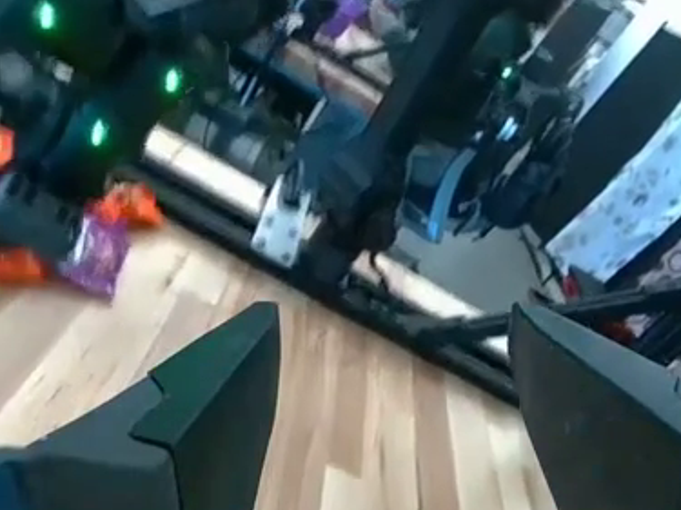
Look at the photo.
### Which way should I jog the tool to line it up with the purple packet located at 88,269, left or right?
left

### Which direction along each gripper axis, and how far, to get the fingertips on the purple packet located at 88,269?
223 millimeters left, 137 millimeters down, 340 millimeters forward

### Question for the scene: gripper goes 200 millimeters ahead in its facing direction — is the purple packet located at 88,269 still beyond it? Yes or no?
yes

